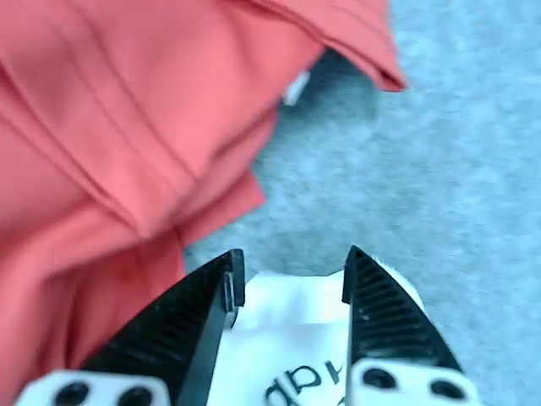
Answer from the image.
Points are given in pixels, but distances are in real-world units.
Query: So how far is the point at (430, 283) from the point at (139, 335)?
Result: 6.7 inches.
Query: Figure out whether the point at (363, 96) or the point at (139, 335) is nearer the camera.
Result: The point at (139, 335).
Query: I'd like to know which is nearer the camera: the point at (486, 270) or the point at (445, 42).
Result: The point at (445, 42).
Query: what is distance of the point at (430, 283) to the camera
Result: 8.3 inches.
Query: How far does the point at (423, 172) lie from the point of view of this shot?
Result: 7.7 inches.
